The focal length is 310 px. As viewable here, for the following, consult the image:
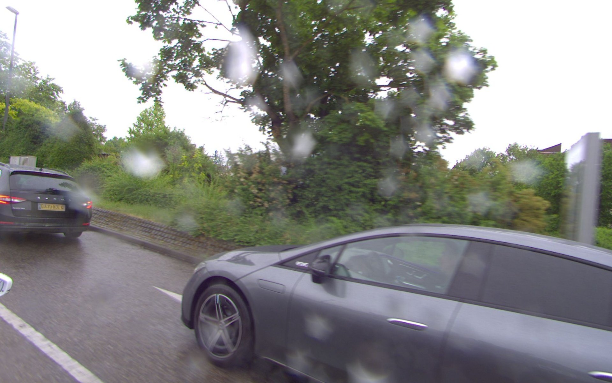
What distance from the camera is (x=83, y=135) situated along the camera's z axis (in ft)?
56.9

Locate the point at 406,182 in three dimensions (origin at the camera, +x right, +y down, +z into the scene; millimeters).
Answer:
(2228, -387, 7067)

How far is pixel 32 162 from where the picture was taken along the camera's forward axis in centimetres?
1664

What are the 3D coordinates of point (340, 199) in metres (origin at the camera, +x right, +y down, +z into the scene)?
(0.74, -0.01, 6.98)

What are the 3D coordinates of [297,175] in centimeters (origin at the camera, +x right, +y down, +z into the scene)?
(-24, -59, 781)

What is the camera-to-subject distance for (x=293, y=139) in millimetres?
8670

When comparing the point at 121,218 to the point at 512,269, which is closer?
the point at 512,269

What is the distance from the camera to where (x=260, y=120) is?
30.6ft

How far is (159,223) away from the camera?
848cm

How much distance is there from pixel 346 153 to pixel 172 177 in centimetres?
1042

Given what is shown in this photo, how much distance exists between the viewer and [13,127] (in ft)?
63.2

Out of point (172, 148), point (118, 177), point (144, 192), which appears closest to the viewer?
point (144, 192)

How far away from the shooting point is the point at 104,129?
64962 millimetres

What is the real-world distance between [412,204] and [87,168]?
14384 millimetres

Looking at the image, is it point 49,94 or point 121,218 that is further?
point 49,94

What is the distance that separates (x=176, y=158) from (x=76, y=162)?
5.33m

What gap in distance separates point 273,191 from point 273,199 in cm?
19

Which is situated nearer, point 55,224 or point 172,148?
point 55,224

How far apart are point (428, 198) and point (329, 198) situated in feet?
6.88

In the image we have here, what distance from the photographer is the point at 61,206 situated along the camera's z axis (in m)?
6.13

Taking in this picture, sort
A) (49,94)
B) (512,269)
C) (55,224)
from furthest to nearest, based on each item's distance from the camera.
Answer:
1. (49,94)
2. (55,224)
3. (512,269)

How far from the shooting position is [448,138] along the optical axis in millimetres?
7289

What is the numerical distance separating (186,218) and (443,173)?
20.1 feet
